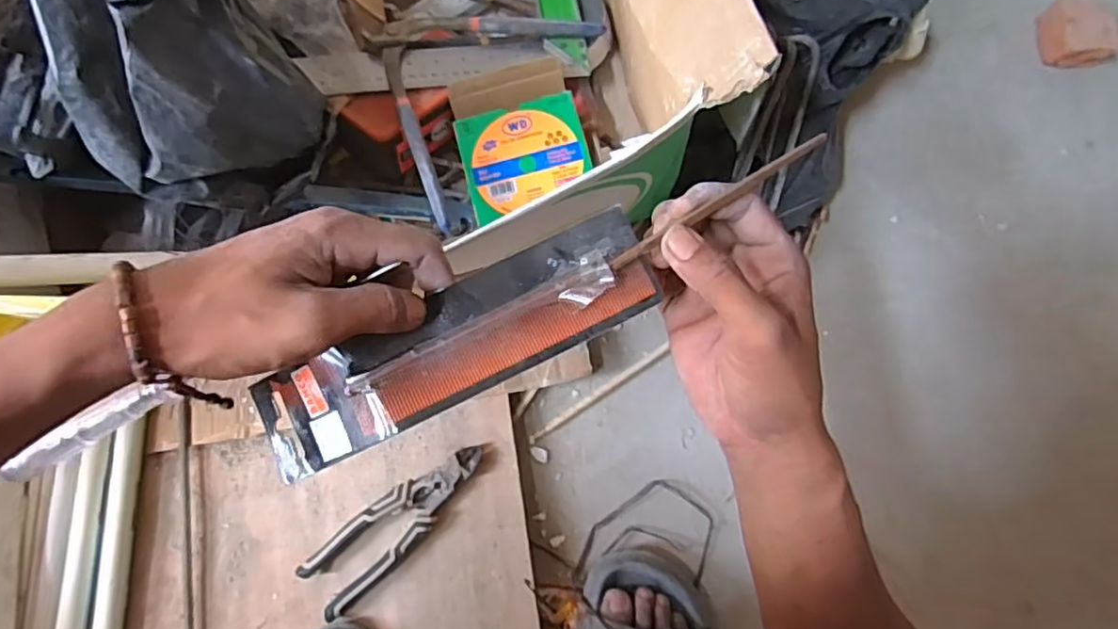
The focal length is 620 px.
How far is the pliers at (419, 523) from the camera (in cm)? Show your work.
Edges: (324, 608), (480, 466)
Actual span across the line of sight ≈ 19.2 cm
Span in pixels = √((480 − 324)² + (608 − 466)²) = 211 px
Distance from the camera = focal length × actual span ÷ span in pixels = 620 × 19.2 ÷ 211 = 56.4 cm
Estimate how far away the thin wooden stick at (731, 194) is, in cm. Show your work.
Edges: (609, 267), (826, 138)
Actual span across the line of sight ≈ 11.9 cm
Span in pixels = √((826 − 609)² + (267 − 138)²) = 252 px
Distance from the camera = focal length × actual span ÷ span in pixels = 620 × 11.9 ÷ 252 = 29.3 cm
